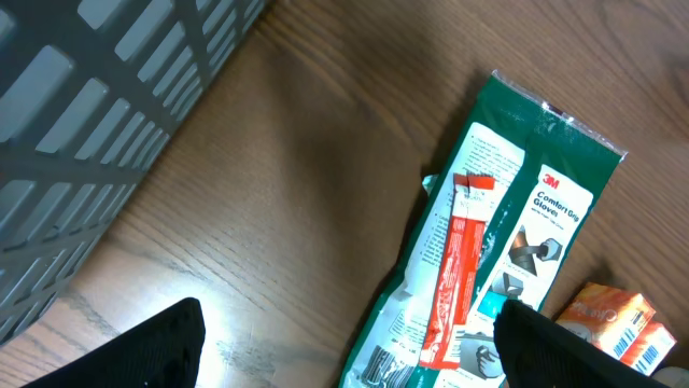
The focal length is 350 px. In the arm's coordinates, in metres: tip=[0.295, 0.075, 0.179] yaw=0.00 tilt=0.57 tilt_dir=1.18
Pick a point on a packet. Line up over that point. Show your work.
Packet: at (647, 351)
Spot straight below the gripper: (288, 252)
Offset right in the picture ≈ 0.289 m
Offset up in the picture ≈ -0.080 m
Picture right, in the arm's axes = (cos(yaw), sin(yaw)) = (cos(0.00), sin(0.00)) = (1.000, 0.000)
Picture up, in the arm's axes = (-sin(yaw), cos(yaw)) = (0.000, 1.000)
Move = offset right × picture right + offset up × picture up = 0.289 × (1.000, 0.000) + (-0.080) × (0.000, 1.000) = (0.289, -0.080) m
Target = tip + move = (0.295, 0.075) + (0.289, -0.080) = (0.584, -0.005) m
Distance to move = √(0.289² + (-0.080)²) = 0.300 m
Lined up to begin with (within 0.02 m)? 0.300 ≥ 0.02, so no
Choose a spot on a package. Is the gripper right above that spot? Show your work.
Package: at (524, 146)
Spot straight below the gripper: (288, 252)
Offset right in the picture ≈ 0.179 m
Offset up in the picture ≈ 0.086 m
Picture right, in the arm's axes = (cos(yaw), sin(yaw)) = (cos(0.00), sin(0.00)) = (1.000, 0.000)
Picture up, in the arm's axes = (-sin(yaw), cos(yaw)) = (0.000, 1.000)
Move = offset right × picture right + offset up × picture up = 0.179 × (1.000, 0.000) + 0.086 × (0.000, 1.000) = (0.179, 0.086) m
Target = tip + move = (0.295, 0.075) + (0.179, 0.086) = (0.474, 0.161) m
Distance to move = √(0.179² + 0.086²) = 0.199 m
Lined up (within 0.02 m)? 0.199 ≥ 0.02, so no
